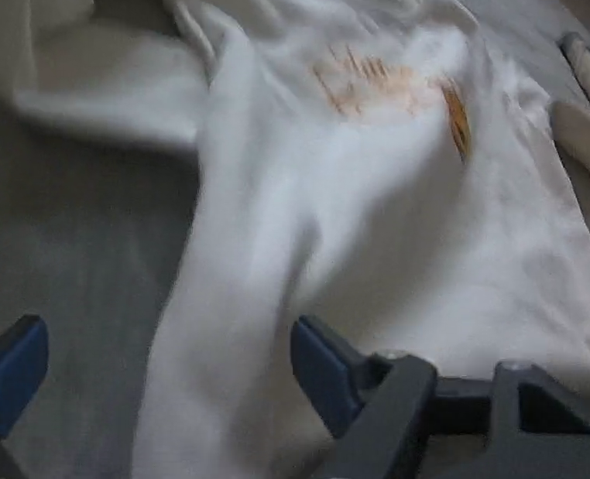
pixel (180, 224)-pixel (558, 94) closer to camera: pixel (180, 224)
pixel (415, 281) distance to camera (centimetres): 24.9
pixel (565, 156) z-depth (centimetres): 44.6
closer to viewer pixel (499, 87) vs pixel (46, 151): pixel (46, 151)
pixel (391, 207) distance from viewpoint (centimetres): 24.4
